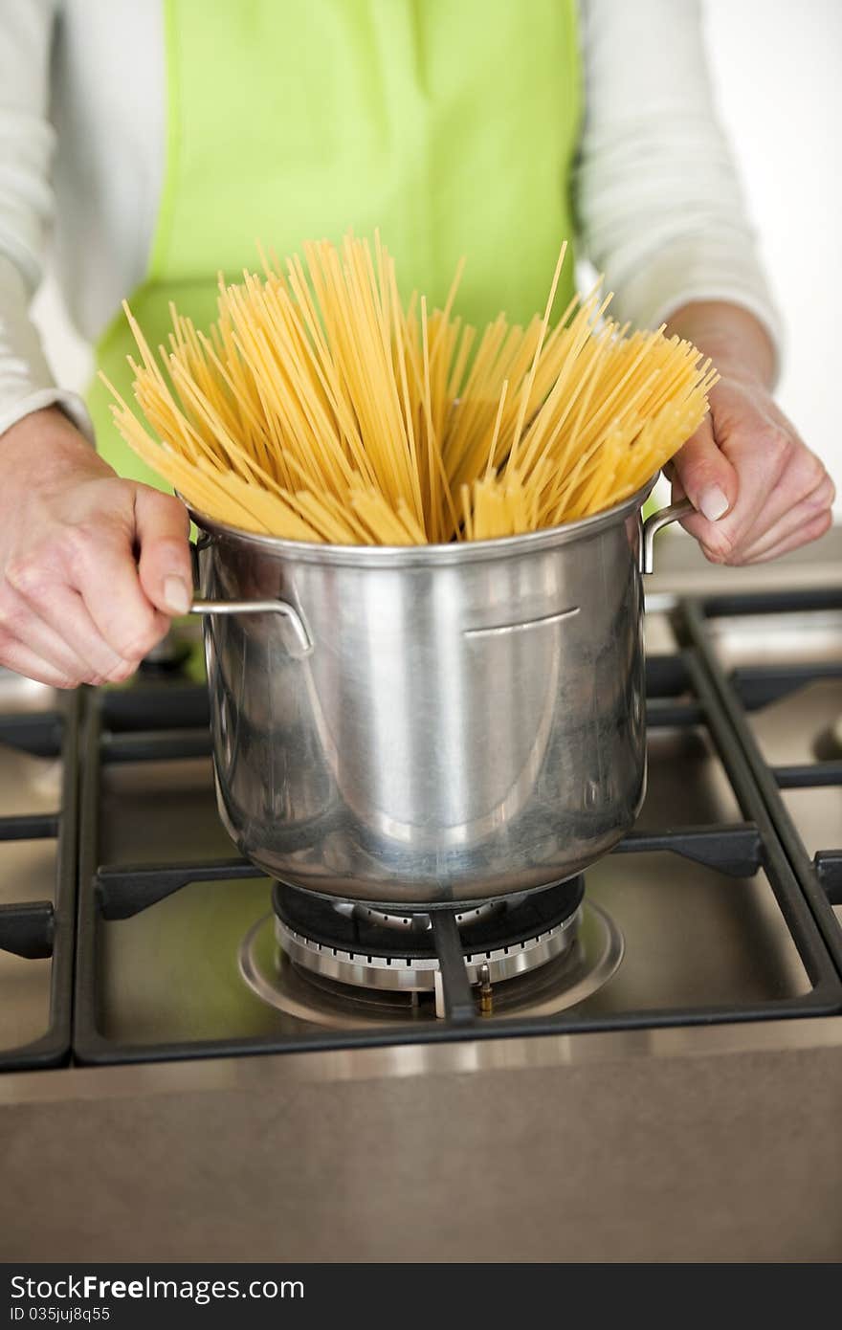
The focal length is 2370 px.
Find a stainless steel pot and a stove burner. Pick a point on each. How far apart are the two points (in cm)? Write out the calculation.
Stainless steel pot: at (429, 704), depth ≈ 103.0 cm
Stove burner: at (421, 1006), depth ≈ 112.4 cm
Difference in the image plane ≈ 14.5 cm
Depth difference = 112.4 - 103.0 = 9.4 cm
Distance = √(difference in the image plane² + depth difference²) = √(14.5² + 9.4²) = 17.3 cm
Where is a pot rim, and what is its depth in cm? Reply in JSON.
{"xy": [426, 552], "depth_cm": 98.8}
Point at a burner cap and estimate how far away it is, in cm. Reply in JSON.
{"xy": [411, 938], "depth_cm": 114.2}
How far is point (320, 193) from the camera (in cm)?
148.6
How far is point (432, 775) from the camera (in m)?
1.043
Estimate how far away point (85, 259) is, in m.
1.534
